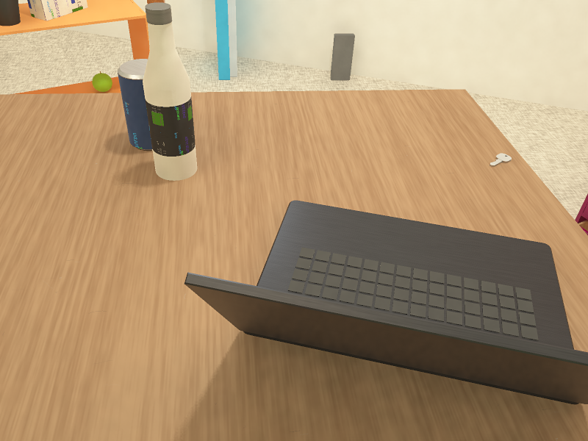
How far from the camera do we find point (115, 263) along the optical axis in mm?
617

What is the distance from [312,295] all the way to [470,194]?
0.319 metres

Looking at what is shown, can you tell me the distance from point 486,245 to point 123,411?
1.484ft

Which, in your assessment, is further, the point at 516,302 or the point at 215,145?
the point at 215,145

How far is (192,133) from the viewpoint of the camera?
728mm

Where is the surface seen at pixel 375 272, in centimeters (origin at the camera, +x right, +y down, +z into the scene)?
(9.4, 5.9, 60.6)

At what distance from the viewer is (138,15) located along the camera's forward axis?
1576mm

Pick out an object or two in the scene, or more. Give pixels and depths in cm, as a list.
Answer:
- key [500, 159]: 82.8 cm
- bottle [168, 99]: 67.3 cm
- laptop [414, 287]: 59.0 cm

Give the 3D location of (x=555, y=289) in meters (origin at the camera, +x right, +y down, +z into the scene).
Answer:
(0.295, 0.079, 0.598)

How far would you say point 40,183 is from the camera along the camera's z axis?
732 millimetres

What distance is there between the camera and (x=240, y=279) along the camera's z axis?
605 mm

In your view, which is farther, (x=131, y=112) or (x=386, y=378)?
(x=131, y=112)

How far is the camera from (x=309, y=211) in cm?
69.0

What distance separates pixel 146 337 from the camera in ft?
1.758

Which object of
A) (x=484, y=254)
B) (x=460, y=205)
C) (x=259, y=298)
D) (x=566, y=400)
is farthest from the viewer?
(x=460, y=205)

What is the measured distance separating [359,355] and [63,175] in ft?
1.627

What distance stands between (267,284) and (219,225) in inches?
5.20

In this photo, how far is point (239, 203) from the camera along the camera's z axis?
28.18 inches
